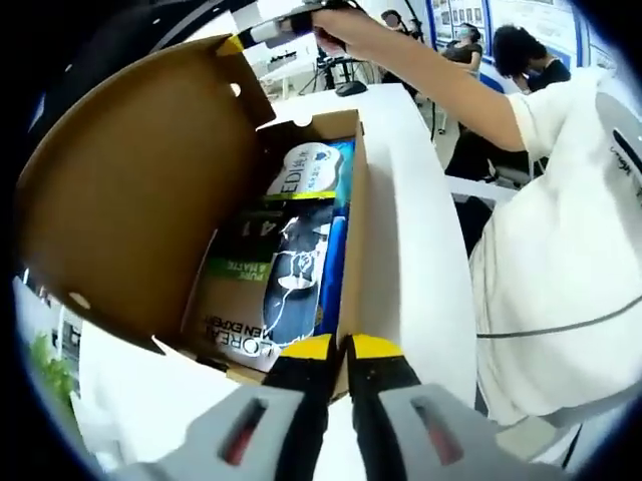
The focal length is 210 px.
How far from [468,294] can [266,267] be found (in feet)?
0.608

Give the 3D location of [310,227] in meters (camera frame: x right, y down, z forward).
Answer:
(-0.022, -0.013, 0.174)

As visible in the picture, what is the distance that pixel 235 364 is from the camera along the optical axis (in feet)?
0.384

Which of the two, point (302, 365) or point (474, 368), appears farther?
point (474, 368)

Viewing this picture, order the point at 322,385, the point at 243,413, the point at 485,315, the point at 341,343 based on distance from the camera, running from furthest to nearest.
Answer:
the point at 485,315, the point at 341,343, the point at 322,385, the point at 243,413

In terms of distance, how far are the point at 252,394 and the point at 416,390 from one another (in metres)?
0.054

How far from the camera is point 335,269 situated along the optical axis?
0.152 metres

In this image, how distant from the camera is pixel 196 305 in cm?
15.2

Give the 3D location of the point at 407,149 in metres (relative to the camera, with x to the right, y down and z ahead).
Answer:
(0.115, -0.152, 0.306)

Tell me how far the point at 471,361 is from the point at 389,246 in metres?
0.146

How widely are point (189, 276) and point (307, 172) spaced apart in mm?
160

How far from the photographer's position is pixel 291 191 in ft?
0.664

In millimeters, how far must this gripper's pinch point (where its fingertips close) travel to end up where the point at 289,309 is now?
33

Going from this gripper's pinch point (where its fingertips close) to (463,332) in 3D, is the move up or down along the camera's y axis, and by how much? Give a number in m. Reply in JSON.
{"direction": "down", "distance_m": 0.030}

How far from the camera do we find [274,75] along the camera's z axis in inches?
59.08

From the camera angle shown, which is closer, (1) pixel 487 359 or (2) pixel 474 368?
(2) pixel 474 368

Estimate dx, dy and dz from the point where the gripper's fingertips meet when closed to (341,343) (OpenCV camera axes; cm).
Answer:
(0.5, 0.2, -2.2)

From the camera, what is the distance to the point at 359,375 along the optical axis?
7.0 centimetres

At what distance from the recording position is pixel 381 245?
0.223 m

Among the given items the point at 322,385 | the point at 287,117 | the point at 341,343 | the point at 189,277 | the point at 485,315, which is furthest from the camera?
the point at 287,117

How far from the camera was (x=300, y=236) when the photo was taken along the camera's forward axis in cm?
17.0

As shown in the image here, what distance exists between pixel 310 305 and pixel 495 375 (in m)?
0.219

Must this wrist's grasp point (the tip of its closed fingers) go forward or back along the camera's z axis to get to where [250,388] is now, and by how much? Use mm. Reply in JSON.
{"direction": "back", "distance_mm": 70}

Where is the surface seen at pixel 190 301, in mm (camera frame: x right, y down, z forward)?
(-136, 53, 156)

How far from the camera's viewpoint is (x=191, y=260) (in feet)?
0.544

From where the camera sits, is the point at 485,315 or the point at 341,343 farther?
the point at 485,315

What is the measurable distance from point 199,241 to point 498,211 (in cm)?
36.8
